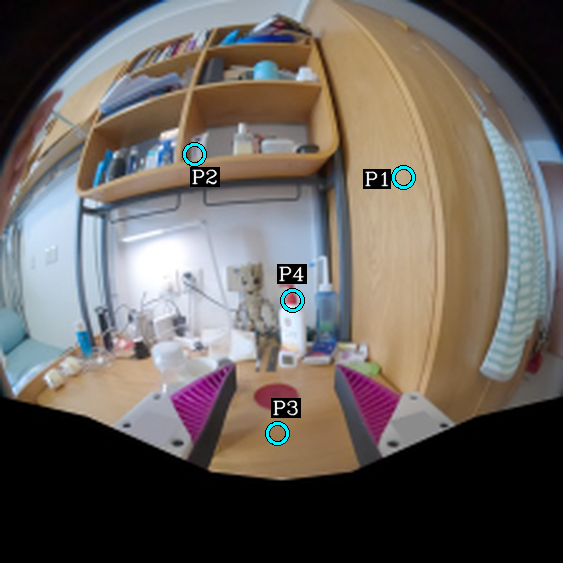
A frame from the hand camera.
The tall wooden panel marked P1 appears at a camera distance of 34 cm.
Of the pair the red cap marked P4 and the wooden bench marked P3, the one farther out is the red cap.
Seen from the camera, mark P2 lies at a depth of 53 cm.
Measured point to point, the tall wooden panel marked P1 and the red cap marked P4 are 41 cm apart.
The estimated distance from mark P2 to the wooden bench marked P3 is 72 cm.
